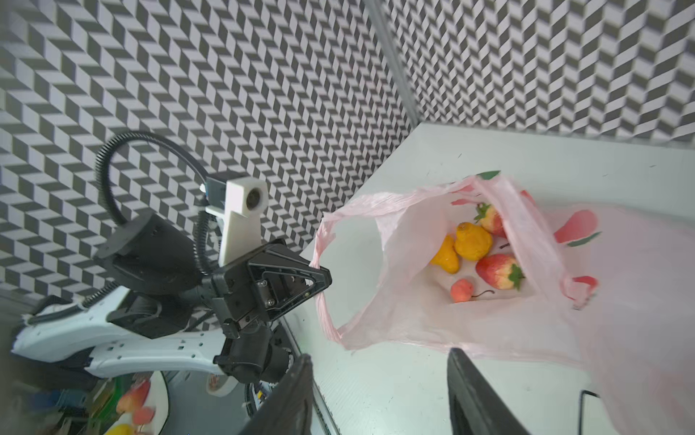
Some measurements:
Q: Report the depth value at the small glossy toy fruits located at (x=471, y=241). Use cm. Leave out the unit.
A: 41.3
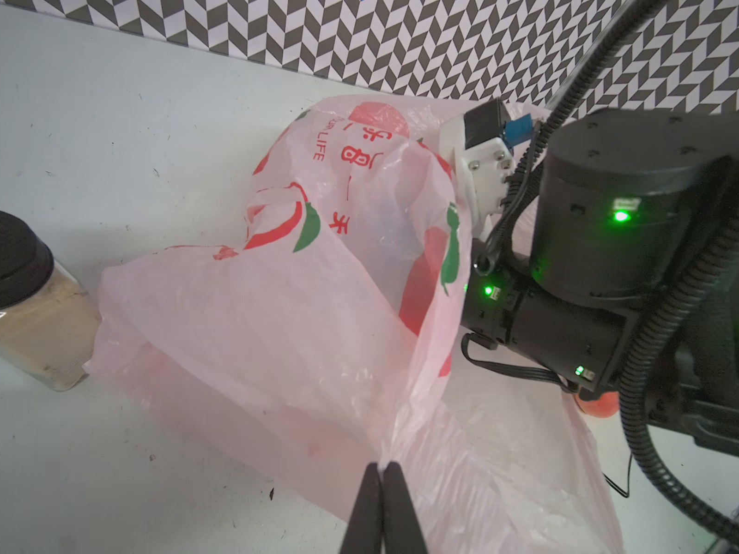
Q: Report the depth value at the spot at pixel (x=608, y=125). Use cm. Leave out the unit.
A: 13.7
